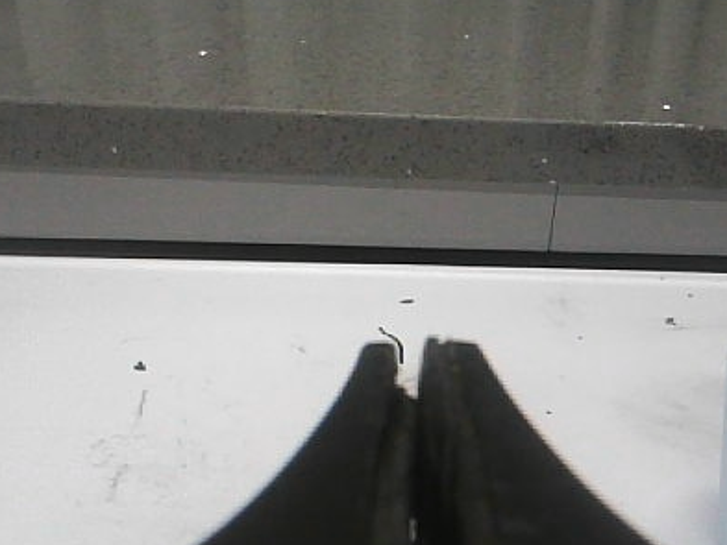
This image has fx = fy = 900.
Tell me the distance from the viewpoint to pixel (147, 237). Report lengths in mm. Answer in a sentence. The distance between the lens and pixel (147, 237) is 552 millimeters.
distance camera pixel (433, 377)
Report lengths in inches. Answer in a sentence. Along the camera's viewing axis, pixel (433, 377) is 4.3 inches out.
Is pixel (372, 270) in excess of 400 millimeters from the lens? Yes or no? Yes
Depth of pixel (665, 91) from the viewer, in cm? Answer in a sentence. The camera is separated from pixel (665, 91) by 55.9 centimeters.
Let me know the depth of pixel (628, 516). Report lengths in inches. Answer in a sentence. The distance between the lens and pixel (628, 516) is 14.6 inches.
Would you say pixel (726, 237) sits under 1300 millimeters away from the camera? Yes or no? Yes
